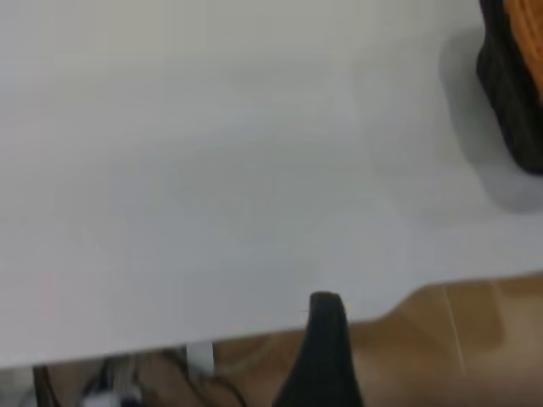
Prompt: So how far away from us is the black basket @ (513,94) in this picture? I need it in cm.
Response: 45.0cm

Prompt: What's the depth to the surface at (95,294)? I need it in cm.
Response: 47.4cm

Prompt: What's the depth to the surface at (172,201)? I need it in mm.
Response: 500mm

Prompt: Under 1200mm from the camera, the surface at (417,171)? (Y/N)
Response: Y

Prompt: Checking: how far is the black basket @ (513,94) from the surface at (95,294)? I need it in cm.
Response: 40.8cm

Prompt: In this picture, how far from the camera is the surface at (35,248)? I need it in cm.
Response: 48.8cm

